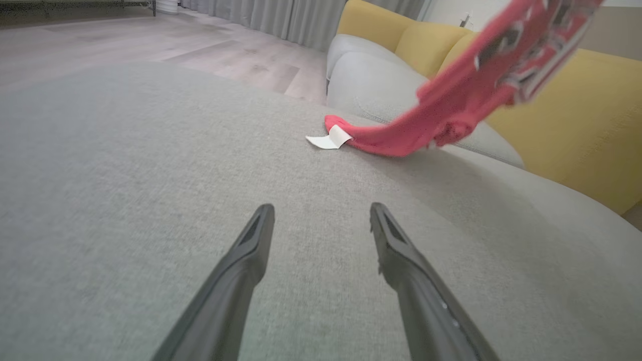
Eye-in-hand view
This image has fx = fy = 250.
The camera sees the pale grey seat at pixel (x=371, y=85) at a depth of 782 mm.
The surface at (x=122, y=339) has a depth from the camera of 112 mm.
Of the surface at (x=125, y=14) and the surface at (x=589, y=200), the camera is farther from the surface at (x=125, y=14).
Comparing the surface at (x=493, y=251) with the surface at (x=85, y=13), the nearer to the camera is the surface at (x=493, y=251).
The surface at (x=258, y=256) is at a depth of 80 mm.
A string stretched from the pale grey seat at pixel (x=371, y=85) to the surface at (x=589, y=200) would measure 611 mm.
The camera is separated from the surface at (x=201, y=187) by 188 mm.
